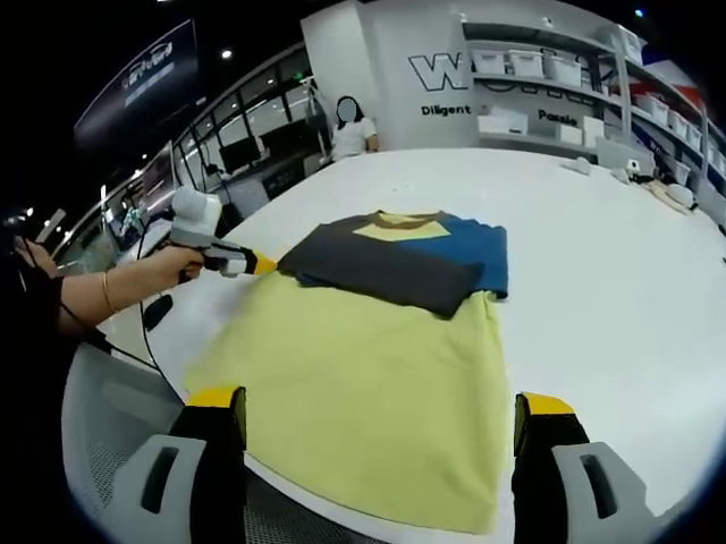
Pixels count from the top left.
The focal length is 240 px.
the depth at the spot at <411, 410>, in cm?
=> The camera is 17.4 cm from the spot at <411, 410>.
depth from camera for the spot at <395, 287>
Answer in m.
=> The camera is 0.283 m from the spot at <395, 287>.
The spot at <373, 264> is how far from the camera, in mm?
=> The camera is 329 mm from the spot at <373, 264>.
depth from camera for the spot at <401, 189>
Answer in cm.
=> About 55.7 cm from the camera.
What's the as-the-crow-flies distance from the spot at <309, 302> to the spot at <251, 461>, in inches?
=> It's about 8.2 in.
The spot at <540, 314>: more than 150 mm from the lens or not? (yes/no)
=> yes
